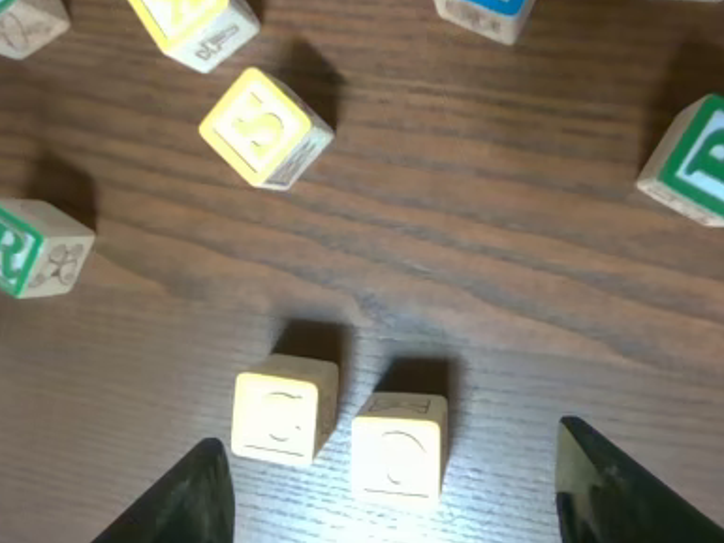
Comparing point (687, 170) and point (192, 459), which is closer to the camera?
point (192, 459)

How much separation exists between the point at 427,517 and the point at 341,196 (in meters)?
0.127

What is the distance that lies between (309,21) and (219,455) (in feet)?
0.608

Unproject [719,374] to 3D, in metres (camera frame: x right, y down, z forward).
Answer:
(0.124, 0.036, 0.208)

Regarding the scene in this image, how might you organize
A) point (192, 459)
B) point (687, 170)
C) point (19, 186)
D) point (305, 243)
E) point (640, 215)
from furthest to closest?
point (19, 186), point (305, 243), point (640, 215), point (687, 170), point (192, 459)

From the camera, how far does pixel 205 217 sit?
245 mm

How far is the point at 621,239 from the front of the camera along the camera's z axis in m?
0.212

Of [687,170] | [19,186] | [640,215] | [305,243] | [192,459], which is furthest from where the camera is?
[19,186]

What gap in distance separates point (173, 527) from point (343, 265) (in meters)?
0.166

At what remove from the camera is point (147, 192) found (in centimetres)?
25.0

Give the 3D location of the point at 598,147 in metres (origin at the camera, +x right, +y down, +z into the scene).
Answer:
(0.083, -0.044, 0.211)

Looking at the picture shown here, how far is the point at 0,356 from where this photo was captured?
0.890ft

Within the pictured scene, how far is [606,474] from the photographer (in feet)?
0.244

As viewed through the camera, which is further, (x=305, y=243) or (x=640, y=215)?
(x=305, y=243)

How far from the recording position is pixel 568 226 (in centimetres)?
21.5

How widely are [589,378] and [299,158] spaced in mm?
131

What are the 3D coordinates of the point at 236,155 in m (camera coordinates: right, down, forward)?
(-0.043, -0.040, 0.208)

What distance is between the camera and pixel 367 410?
0.213 meters

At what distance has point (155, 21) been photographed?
0.691ft

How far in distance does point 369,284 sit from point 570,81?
0.337 ft

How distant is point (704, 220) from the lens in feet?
0.648

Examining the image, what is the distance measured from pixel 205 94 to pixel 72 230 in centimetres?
7.7

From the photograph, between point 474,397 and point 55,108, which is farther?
point 55,108
